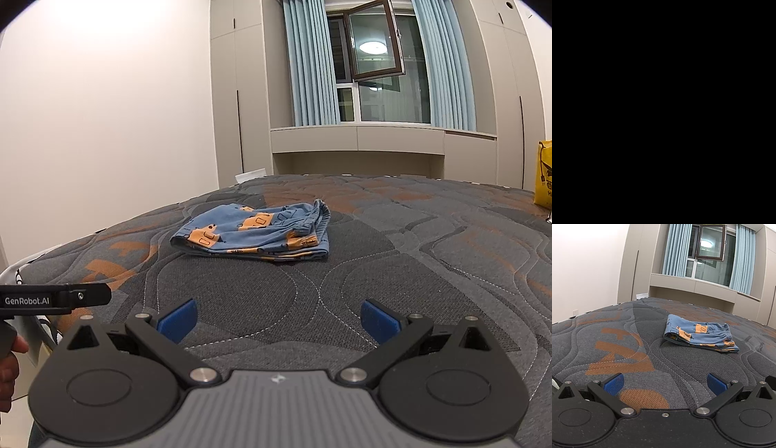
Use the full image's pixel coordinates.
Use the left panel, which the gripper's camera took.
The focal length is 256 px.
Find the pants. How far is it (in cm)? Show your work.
Position in the image: (255, 235)
Opposite edges: (172, 237), (326, 229)
Span in the image = √((326 − 172)² + (237 − 229)²) = 154 px
True span ≈ 23.5 cm
Distance = focal length × true span / span in the image = 256 × 23.5 / 154 = 39.1 cm
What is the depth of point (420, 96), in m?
2.08
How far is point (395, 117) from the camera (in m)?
2.20
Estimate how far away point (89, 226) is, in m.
1.22
